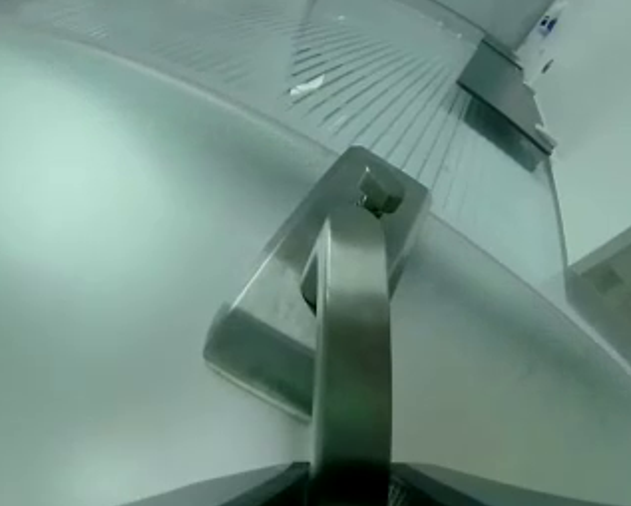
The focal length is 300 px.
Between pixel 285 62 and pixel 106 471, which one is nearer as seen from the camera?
pixel 106 471

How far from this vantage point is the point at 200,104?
1.029 feet

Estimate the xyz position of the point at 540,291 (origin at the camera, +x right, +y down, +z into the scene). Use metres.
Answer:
(0.259, 0.034, 0.292)

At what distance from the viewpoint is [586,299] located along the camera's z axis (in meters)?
0.316

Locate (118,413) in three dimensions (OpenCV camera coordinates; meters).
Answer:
(-0.114, 0.084, 0.138)

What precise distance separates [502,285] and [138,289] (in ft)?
1.070

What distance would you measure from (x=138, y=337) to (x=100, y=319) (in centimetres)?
2.8

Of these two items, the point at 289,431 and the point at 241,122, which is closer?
the point at 289,431

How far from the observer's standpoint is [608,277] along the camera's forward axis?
307mm

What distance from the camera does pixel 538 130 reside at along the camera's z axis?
19.98 inches

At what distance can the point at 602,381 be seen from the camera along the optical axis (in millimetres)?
250

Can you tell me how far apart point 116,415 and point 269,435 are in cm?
9.0

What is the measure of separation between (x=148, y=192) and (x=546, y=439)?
1.364ft

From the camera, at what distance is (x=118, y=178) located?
234mm

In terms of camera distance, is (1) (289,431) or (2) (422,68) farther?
(2) (422,68)

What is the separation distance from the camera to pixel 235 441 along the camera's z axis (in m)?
0.147

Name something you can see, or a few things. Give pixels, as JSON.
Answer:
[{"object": "steel lever", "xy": [353, 335]}]

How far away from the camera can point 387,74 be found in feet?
1.679
